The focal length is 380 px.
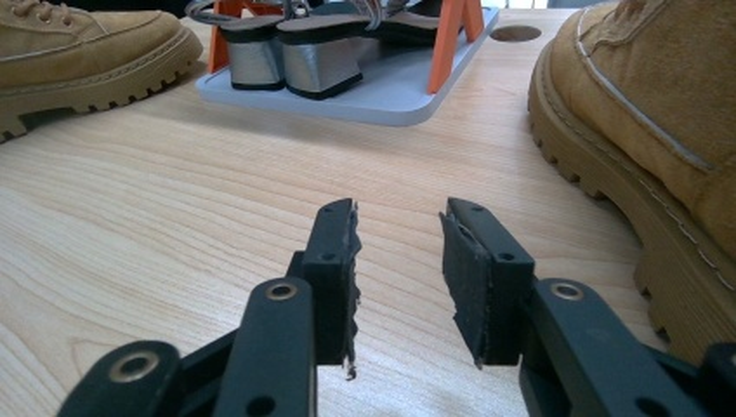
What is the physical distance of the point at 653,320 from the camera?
14.3 cm

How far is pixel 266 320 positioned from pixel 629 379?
0.172 ft

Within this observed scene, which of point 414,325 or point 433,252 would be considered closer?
point 414,325

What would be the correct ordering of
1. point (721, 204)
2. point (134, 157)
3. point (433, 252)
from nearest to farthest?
1. point (721, 204)
2. point (433, 252)
3. point (134, 157)

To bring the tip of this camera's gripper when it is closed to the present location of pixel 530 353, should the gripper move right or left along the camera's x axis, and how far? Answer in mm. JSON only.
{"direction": "right", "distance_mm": 22}

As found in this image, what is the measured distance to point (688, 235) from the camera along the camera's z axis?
0.130 m

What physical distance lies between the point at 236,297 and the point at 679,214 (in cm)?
18.6

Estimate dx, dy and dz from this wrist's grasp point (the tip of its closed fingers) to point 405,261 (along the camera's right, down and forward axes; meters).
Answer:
(0.010, 0.020, 0.072)

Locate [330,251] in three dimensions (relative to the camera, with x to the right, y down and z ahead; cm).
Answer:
(-0.7, 0.9, 7.8)

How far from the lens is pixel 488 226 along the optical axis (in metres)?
0.086

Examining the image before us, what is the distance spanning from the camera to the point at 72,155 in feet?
1.030

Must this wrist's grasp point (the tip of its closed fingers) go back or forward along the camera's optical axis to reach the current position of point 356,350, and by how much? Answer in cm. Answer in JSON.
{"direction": "forward", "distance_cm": 4.2}

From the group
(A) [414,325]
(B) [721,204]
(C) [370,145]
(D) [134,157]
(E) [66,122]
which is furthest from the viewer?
(E) [66,122]

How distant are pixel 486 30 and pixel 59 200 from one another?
15.75 inches

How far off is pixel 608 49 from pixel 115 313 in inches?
10.21

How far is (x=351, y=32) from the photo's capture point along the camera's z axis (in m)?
0.290

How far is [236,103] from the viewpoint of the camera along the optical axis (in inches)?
13.48

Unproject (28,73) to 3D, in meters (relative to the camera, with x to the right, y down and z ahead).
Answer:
(-0.300, -0.119, 0.333)

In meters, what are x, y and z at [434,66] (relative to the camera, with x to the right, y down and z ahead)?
(0.050, -0.104, 0.279)

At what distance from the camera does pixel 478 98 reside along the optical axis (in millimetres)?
294

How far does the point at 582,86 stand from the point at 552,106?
0.033m

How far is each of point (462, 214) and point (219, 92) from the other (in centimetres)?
31.8

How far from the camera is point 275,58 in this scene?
1.040 ft

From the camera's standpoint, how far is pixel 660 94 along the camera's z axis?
0.130 m

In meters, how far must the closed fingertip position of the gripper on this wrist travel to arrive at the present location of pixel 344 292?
0.041

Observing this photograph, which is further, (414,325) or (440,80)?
(440,80)

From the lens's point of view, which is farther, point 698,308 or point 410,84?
point 410,84
